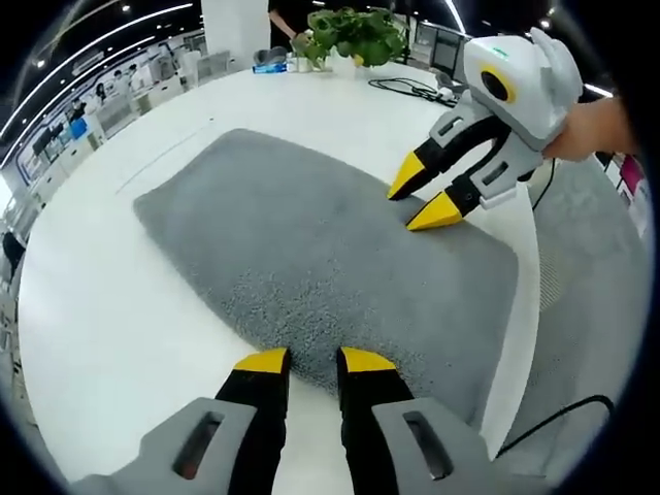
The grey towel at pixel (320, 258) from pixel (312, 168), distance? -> 4.2 in
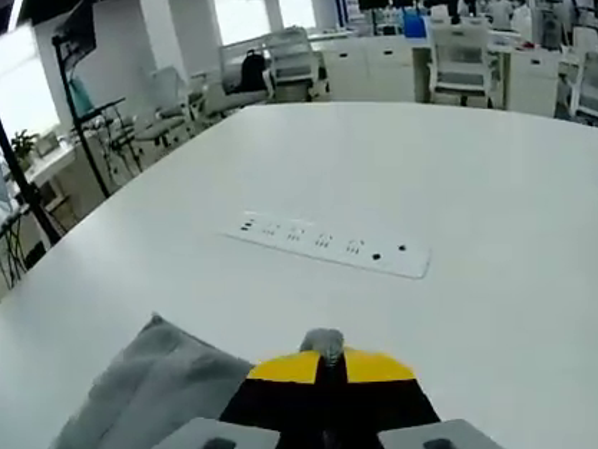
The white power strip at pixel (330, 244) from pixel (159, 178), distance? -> 20.6 in
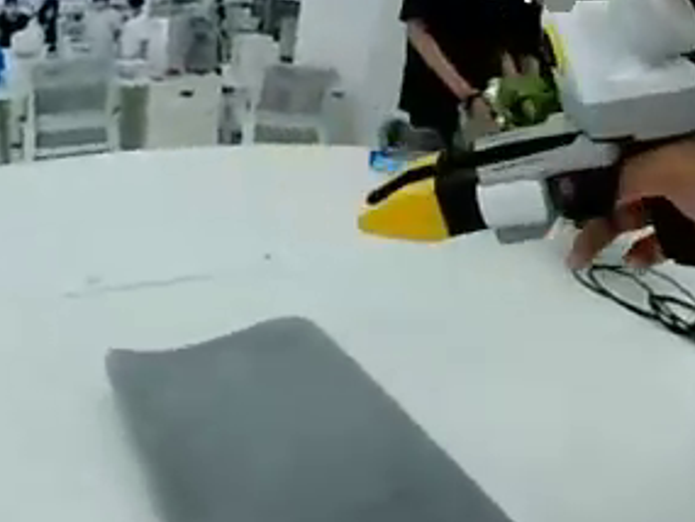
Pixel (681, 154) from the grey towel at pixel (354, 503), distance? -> 10.4 in
